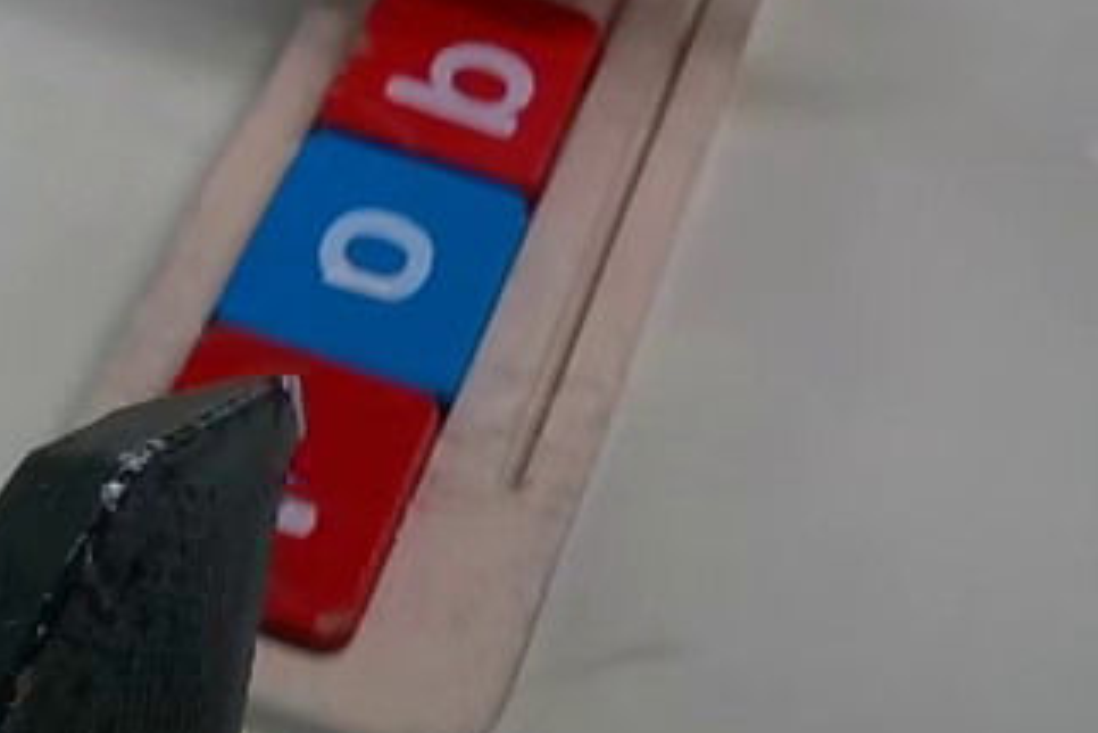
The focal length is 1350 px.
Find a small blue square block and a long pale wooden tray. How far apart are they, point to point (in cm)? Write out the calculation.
Small blue square block: at (376, 260), depth ≈ 17.1 cm
Long pale wooden tray: at (414, 693), depth ≈ 15.1 cm
Gap in the image plane ≈ 5.0 cm
Depth gap = 17.1 − 15.1 = 2.0 cm
Distance = √(gap in the image plane² + depth gap²) = √(5.0² + 2.0²) = 5.4 cm
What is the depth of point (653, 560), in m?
0.16
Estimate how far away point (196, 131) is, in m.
0.18
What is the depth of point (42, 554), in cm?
6.9
